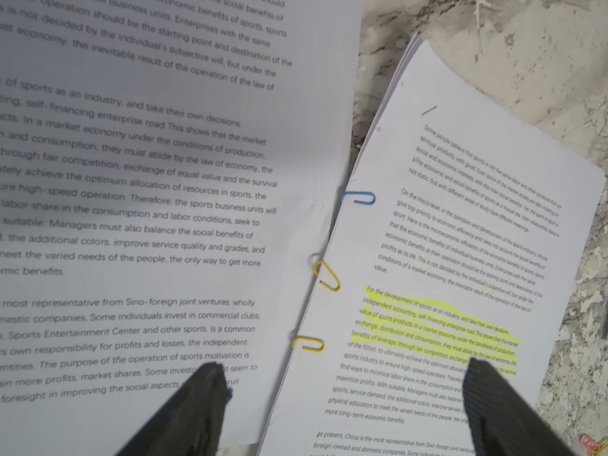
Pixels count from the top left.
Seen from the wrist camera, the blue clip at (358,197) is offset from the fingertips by 1.2 centimeters right.
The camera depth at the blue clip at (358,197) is 18.4 centimeters.
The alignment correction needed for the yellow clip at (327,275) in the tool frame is 0.6 centimeters left and 3.3 centimeters down.
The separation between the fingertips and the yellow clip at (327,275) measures 8.7 centimeters.
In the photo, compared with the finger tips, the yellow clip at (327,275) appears higher.
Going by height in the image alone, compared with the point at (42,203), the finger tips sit lower.
